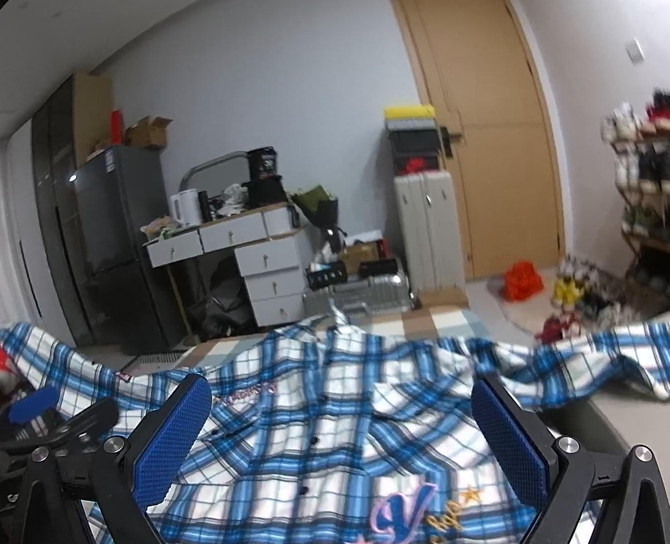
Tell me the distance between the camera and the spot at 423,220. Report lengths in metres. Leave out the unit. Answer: 1.40
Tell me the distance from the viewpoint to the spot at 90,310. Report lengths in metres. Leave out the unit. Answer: 1.86
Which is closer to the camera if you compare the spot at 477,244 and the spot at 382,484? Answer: spot at 382,484
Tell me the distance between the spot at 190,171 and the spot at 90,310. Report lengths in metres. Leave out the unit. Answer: 1.33
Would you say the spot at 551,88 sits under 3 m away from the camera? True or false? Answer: True
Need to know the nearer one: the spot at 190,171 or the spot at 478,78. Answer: spot at 478,78
